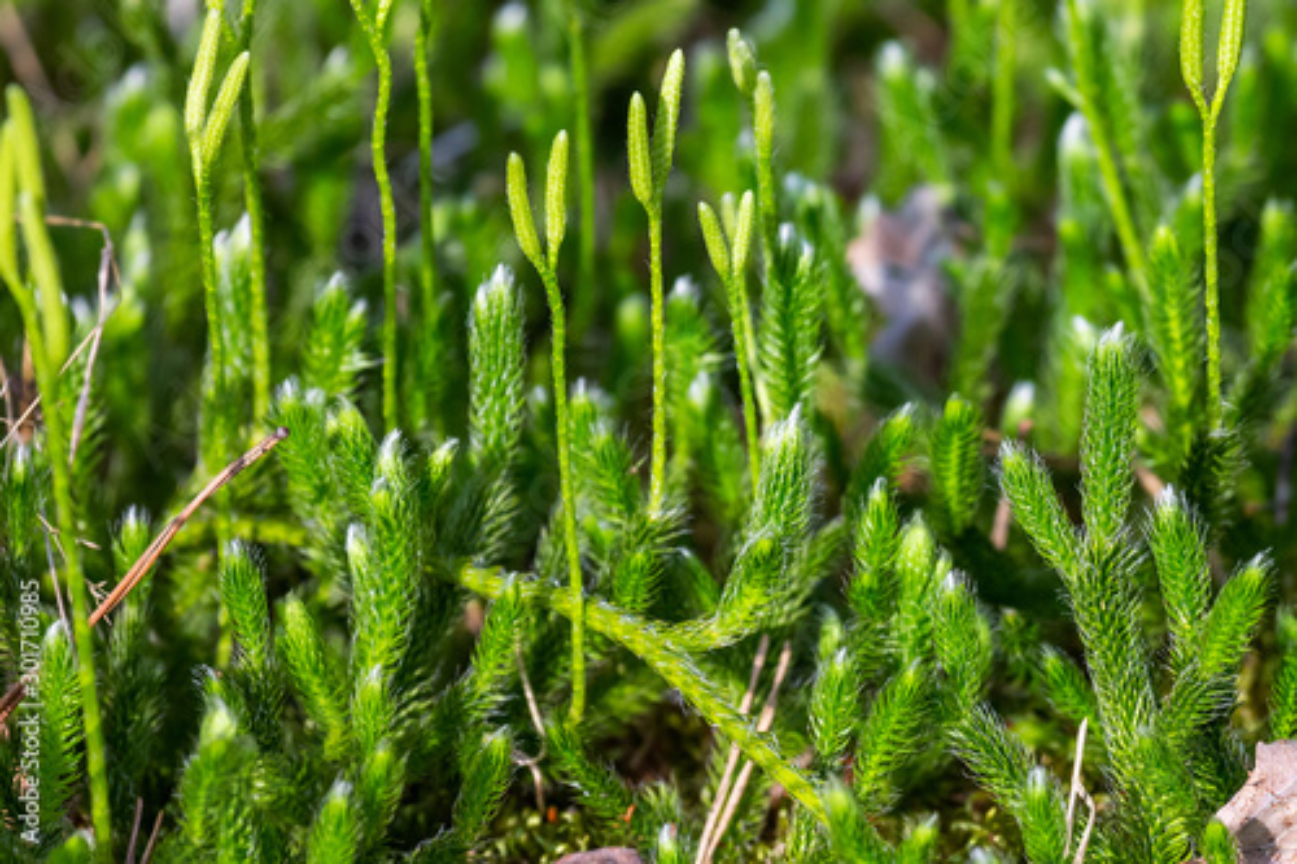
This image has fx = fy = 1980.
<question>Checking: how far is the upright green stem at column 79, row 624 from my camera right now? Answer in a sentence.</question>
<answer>The camera is 377 millimetres from the upright green stem at column 79, row 624.</answer>
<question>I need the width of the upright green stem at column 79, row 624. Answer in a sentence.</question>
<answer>My estimate is 3 millimetres.</answer>
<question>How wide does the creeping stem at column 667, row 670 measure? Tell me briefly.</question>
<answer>Somewhere near 6 millimetres.</answer>
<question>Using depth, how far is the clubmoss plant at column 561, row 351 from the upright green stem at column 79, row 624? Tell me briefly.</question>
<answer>Around 108 millimetres.</answer>
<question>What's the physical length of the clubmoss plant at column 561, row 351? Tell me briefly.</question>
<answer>Looks like 114 millimetres.</answer>
